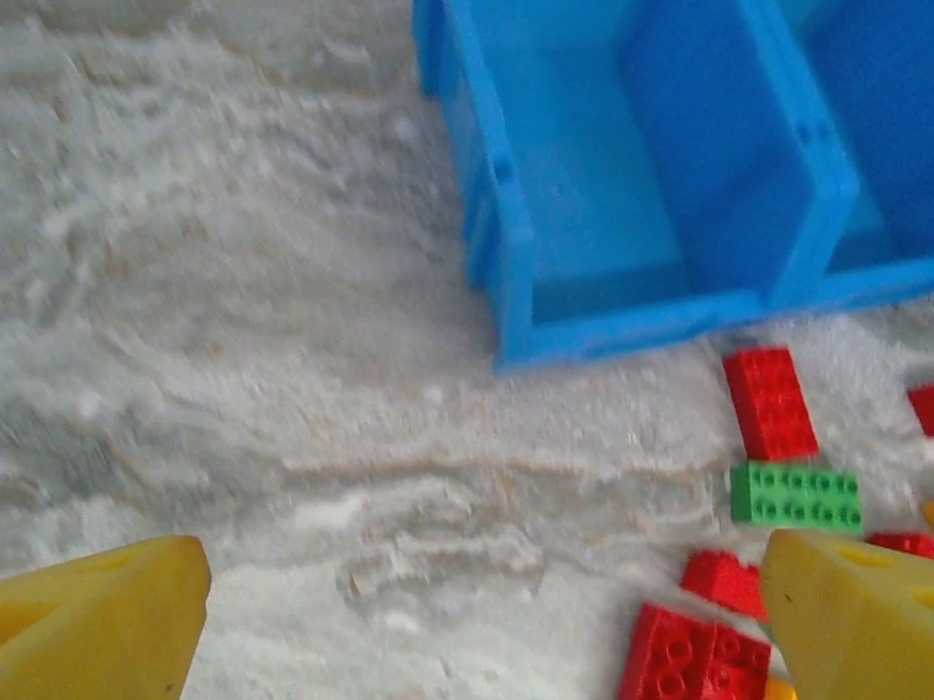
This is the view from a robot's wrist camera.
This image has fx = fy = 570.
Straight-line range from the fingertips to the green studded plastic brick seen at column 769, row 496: 264mm.
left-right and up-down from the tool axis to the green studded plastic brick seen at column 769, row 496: Right by 154mm, then down by 128mm.
